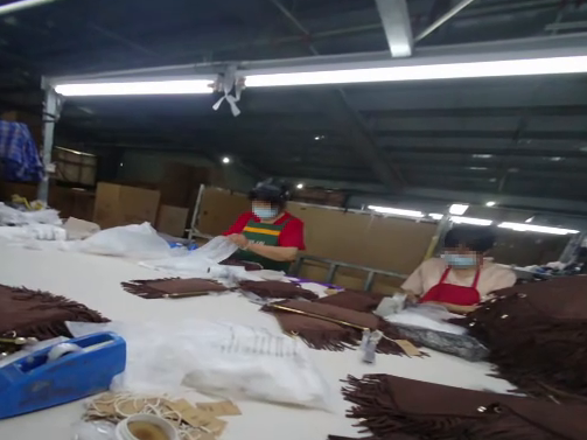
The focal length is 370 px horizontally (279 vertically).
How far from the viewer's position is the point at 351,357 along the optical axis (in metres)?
0.835

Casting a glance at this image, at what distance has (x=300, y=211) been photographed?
367.8 centimetres

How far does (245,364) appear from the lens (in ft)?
1.917

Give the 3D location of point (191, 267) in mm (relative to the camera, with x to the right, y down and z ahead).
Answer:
(-454, 278, 1572)

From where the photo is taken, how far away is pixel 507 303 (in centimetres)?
117.6

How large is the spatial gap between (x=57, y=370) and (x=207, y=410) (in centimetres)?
23.6

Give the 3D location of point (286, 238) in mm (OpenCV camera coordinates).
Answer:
(-43, 135, 1999)

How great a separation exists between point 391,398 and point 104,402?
0.491m

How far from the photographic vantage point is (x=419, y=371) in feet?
2.795

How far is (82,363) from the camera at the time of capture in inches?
17.49

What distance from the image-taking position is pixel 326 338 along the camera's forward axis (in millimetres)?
926

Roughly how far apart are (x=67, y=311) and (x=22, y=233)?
4.131ft

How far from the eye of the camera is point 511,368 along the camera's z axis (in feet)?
3.264

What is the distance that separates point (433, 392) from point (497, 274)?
1495 mm

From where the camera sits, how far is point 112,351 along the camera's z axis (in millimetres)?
484

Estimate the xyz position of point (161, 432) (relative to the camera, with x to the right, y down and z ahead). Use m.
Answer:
(-0.157, 0.345, 0.372)
